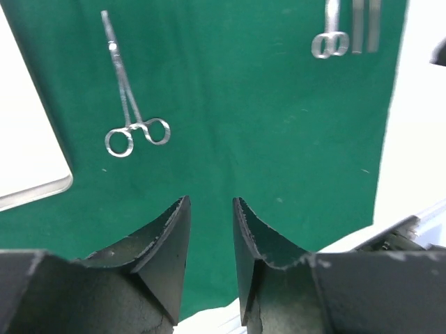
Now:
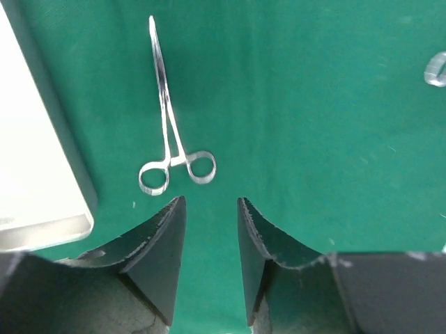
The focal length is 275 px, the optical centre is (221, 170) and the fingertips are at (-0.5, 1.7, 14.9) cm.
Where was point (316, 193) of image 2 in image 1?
[255, 152]
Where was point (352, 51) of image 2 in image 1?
[253, 34]
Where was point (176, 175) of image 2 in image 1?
[137, 140]
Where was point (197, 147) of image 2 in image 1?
[151, 114]
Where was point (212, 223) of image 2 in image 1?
[173, 185]
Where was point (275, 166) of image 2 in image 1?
[217, 129]
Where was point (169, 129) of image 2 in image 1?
[127, 99]
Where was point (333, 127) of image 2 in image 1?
[255, 93]
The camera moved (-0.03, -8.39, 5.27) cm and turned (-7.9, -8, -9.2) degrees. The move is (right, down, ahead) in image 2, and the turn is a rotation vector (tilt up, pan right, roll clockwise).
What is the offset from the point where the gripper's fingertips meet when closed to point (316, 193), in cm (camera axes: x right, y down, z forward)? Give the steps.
Same point in image 1: (255, 152)
Lens distortion: small
Corrected for the turn = (255, 152) rotated by (7.9, 8, 9.2) degrees = (302, 122)
Parallax in y = 122 − 193 = -71 px
Pixels from centre = 122 − 170 = -48 px
Depth = (focal length × move down − pixels from centre × move ahead) ÷ parallax = (275 × (-8.39) − (-48) × 5.27) ÷ (-71) = (-2307.25 − (-252.96)) ÷ (-71) = -2054.29 ÷ (-71) = 28.9 cm
Right of the camera = (x − centre x) × depth ÷ focal length = (316 − 221) × 28.9 ÷ 275 = 10.0 cm
Down from the camera = (y − centre y) × depth ÷ focal length = (193 − 170) × 28.9 ÷ 275 = 2.4 cm
From the fingertips = (right, down, depth) − fingertips = (10.0, 2.4, 28.9) − (-0.5, 1.7, 14.9) = (10.5, 0.7, 14.0) cm
Would closing now pinch that exact spot? no
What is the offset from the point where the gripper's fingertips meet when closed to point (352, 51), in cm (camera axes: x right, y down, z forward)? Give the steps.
Same point in image 1: (253, 34)
Lens distortion: small
Corrected for the turn = (253, 34) rotated by (7.9, 8, 9.2) degrees = (325, -11)
Parallax in y = -11 − 51 = -62 px
Pixels from centre = -11 − 170 = -181 px
Depth = (focal length × move down − pixels from centre × move ahead) ÷ parallax = (275 × (-8.39) − (-181) × 5.27) ÷ (-62) = (-2307.25 − (-953.87)) ÷ (-62) = -1353.38 ÷ (-62) = 21.8 cm
Right of the camera = (x − centre x) × depth ÷ focal length = (352 − 221) × 21.8 ÷ 275 = 10.4 cm
Down from the camera = (y − centre y) × depth ÷ focal length = (51 − 170) × 21.8 ÷ 275 = -9.4 cm
From the fingertips = (right, down, depth) − fingertips = (10.4, -9.4, 21.8) − (-0.5, 1.7, 14.9) = (10.9, -11.1, 6.9) cm
Would closing now pinch that exact spot? no
